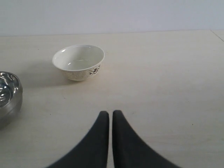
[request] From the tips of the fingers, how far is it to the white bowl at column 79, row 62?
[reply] 37.1 cm
